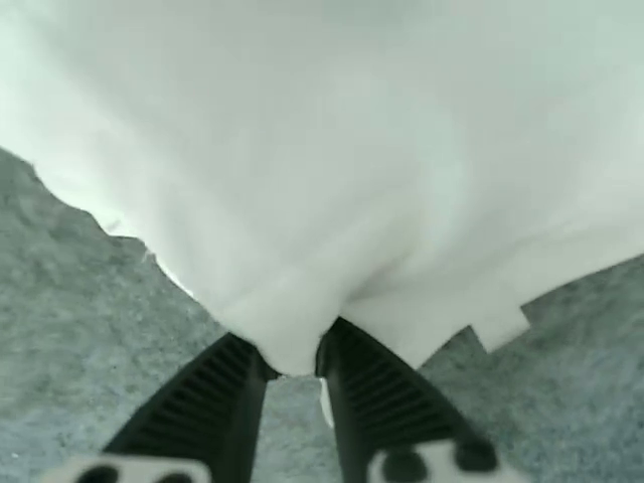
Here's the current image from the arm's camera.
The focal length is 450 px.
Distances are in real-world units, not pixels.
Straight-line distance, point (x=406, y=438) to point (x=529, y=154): 0.083 metres.
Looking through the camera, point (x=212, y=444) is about 0.084 metres away.
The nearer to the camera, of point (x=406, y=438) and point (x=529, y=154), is point (x=406, y=438).
